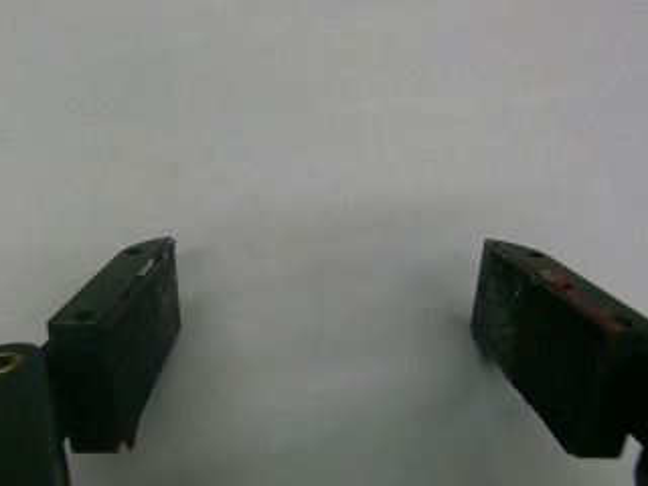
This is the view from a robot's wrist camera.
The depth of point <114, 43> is 16 cm.
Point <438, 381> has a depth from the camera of 11 cm.
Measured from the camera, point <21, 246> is 12 cm away.
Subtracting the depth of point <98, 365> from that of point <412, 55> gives 10 cm.
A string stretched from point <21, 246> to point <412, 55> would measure 14 cm.
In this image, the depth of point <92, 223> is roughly 12 cm.
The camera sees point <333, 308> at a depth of 12 cm.
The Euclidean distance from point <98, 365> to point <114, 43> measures 14 cm.
